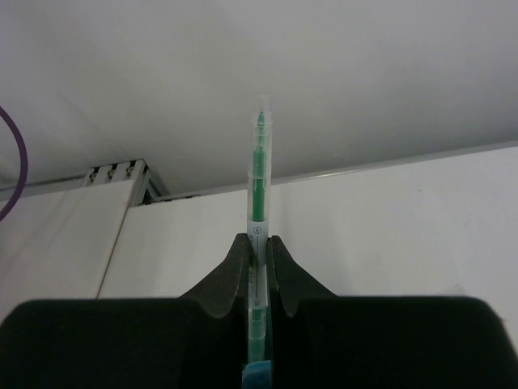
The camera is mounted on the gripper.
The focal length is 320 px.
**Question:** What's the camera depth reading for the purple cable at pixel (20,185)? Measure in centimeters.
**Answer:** Around 36.6 cm.

